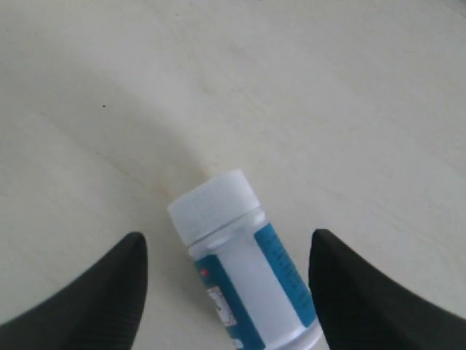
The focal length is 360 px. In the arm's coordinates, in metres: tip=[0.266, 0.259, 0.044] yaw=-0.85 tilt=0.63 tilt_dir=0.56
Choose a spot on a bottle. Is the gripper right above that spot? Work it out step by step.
Bottle: at (244, 270)
Going straight down, the gripper lands at: (227, 255)
Gap right in the image ≈ 0.006 m
Gap up in the image ≈ -0.005 m
Image right, in the arm's axes = (cos(yaw), sin(yaw)) = (cos(-0.85), sin(-0.85)) = (0.660, -0.751)
Image up, in the arm's axes = (-sin(yaw), cos(yaw)) = (0.751, 0.660)
Move = gap right × image right + gap up × image up = 0.006 × (0.660, -0.751) + (-0.005) × (0.751, 0.660) = (0.000, -0.008) m
New position = tip + move = (0.266, 0.259) + (0.000, -0.008) = (0.266, 0.251) m
Length of the move = √(0.000² + (-0.008)²) = 0.008 m
Lined up (within 0.02 m)? 0.008 < 0.02, so yes
